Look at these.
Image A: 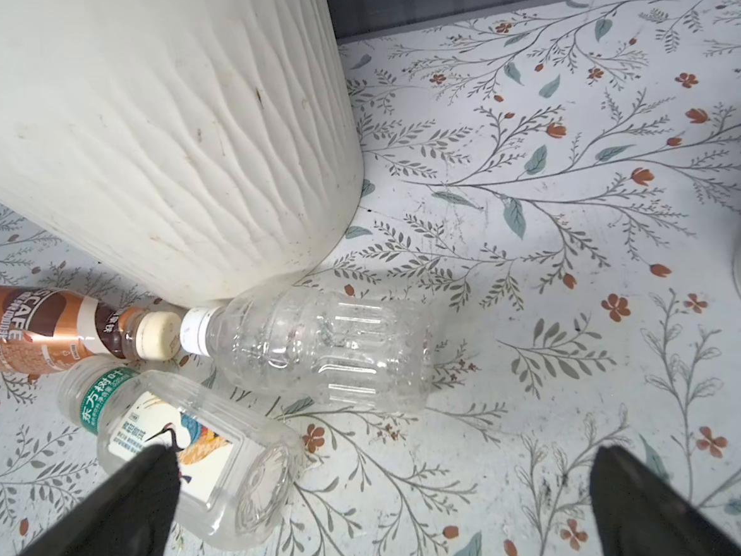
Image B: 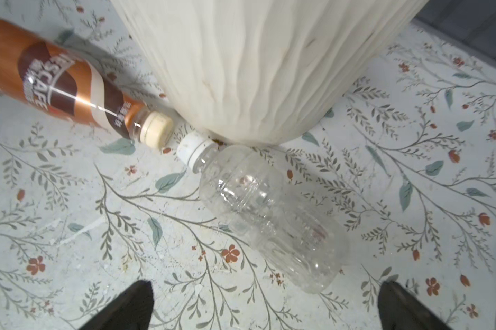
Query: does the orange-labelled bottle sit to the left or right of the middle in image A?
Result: left
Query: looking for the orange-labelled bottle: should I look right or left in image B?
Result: left
